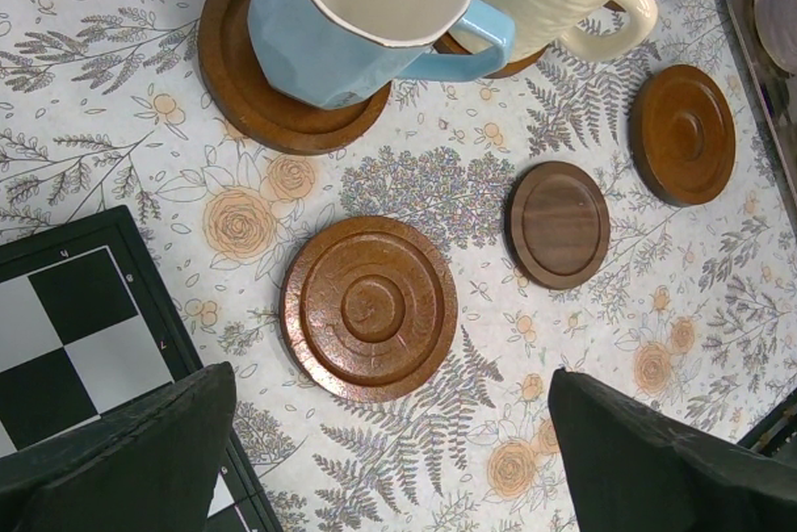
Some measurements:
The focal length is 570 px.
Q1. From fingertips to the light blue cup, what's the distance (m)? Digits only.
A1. 0.146

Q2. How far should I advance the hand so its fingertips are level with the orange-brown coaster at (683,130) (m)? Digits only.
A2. 0.316

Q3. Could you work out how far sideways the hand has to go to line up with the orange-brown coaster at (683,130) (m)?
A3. 0.225 right

